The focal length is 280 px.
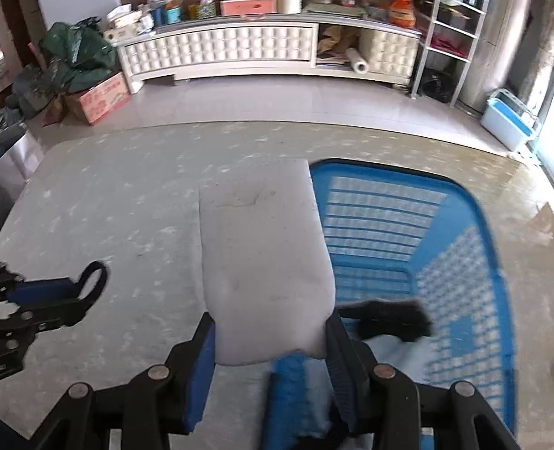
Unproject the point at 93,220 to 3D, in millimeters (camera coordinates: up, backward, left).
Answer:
(11, -353, 275)

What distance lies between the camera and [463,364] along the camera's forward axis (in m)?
0.171

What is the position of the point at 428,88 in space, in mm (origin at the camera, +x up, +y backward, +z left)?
(866, -1401, -940)

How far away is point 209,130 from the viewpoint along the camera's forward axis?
1.530ft

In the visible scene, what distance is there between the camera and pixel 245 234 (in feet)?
0.398

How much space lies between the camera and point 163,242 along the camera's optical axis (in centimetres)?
33.1

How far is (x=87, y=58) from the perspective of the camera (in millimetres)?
1062

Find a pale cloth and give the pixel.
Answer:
(397,361)

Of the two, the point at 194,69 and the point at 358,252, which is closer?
the point at 358,252

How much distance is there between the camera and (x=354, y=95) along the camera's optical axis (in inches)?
53.61

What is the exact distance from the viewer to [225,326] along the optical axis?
4.23 inches

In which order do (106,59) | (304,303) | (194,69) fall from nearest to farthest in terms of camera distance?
(304,303) < (106,59) < (194,69)

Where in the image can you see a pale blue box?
(506, 119)

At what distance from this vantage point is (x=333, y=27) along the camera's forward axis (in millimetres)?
1332

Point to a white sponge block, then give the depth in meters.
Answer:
[265,256], 0.117 meters

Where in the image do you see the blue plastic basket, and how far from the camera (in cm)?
(474, 229), 20.0 cm

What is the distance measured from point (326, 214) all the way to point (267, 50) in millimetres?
1396

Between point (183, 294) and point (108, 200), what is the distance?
8.42 inches

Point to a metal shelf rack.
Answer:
(447, 28)

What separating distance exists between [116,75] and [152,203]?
1.400 metres

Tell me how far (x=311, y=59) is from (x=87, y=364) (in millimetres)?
1601

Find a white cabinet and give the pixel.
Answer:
[242, 51]

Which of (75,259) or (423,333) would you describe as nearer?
(423,333)
